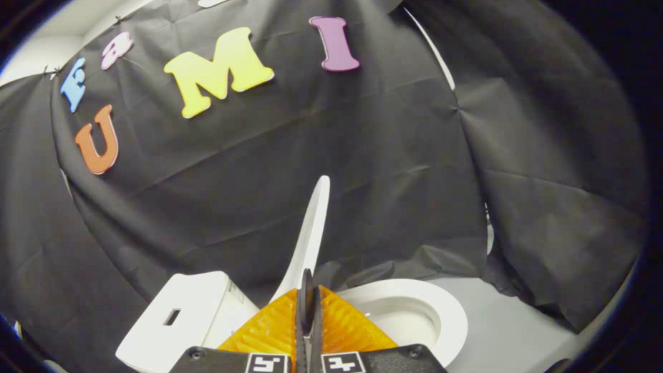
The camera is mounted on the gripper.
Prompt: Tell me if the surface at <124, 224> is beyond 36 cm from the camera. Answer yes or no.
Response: yes

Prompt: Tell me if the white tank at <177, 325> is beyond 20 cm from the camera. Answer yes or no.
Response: yes

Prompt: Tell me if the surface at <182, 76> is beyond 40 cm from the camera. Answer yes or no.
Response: yes

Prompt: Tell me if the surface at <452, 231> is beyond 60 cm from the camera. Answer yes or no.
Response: yes

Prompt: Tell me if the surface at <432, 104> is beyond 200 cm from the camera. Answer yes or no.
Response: no

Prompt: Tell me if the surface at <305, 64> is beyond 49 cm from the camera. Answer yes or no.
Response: yes

